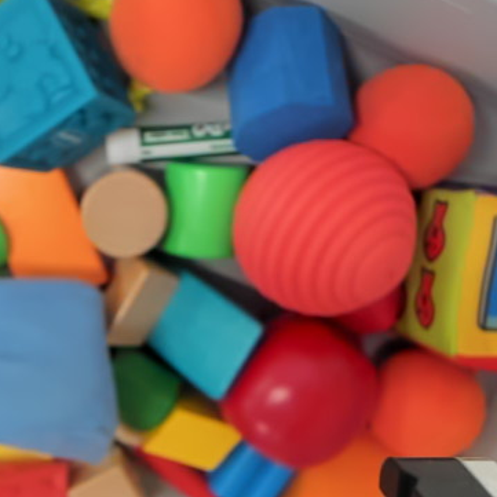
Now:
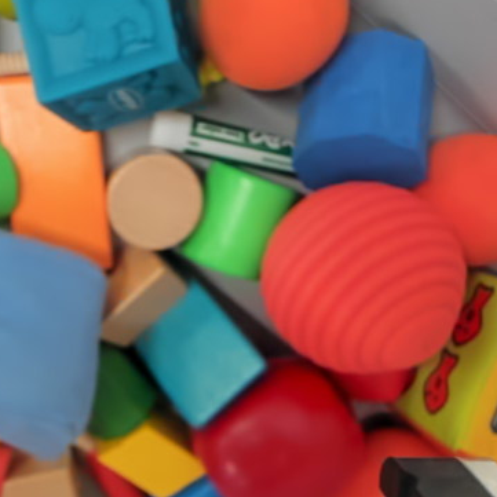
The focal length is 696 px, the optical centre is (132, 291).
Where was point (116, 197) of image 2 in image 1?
[89, 221]
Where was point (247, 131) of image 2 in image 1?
[189, 127]
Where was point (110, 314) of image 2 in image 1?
[113, 322]
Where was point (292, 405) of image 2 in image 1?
[296, 356]
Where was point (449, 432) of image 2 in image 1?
[444, 342]
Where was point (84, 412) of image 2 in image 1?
[111, 413]
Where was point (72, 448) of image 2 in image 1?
[119, 445]
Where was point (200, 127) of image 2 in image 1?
[147, 136]
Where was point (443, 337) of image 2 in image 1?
[406, 261]
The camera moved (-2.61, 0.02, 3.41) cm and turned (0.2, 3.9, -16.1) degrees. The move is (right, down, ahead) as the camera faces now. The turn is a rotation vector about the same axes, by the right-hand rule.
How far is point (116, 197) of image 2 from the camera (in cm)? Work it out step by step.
In image 1: (89, 221)
Lens distortion: small
Corrected for the turn = (89, 221) rotated by (-0.2, -3.9, 16.1) degrees = (63, 207)
Parallax in x = 63 − 116 = -53 px
Pixels from centre = 63 − 132 = -69 px
Depth = (focal length × move right − pixels from centre × move ahead) / parallax = (696 × (-2.61) − (-69) × 3.41) / (-53) = (-1816.56 − (-235.29)) / (-53) = -1581.27 / (-53) = 29.8 cm
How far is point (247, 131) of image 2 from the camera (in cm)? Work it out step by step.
In image 1: (189, 127)
Lens distortion: small
Corrected for the turn = (189, 127) rotated by (-0.2, -3.9, 16.1) degrees = (185, 146)
Parallax in x = 185 − 247 = -62 px
Pixels from centre = 185 − 132 = 53 px
Depth = (focal length × move right − pixels from centre × move ahead) / parallax = (696 × (-2.61) − 53 × 3.41) / (-62) = (-1816.56 − 180.73) / (-62) = -1997.29 / (-62) = 32.2 cm
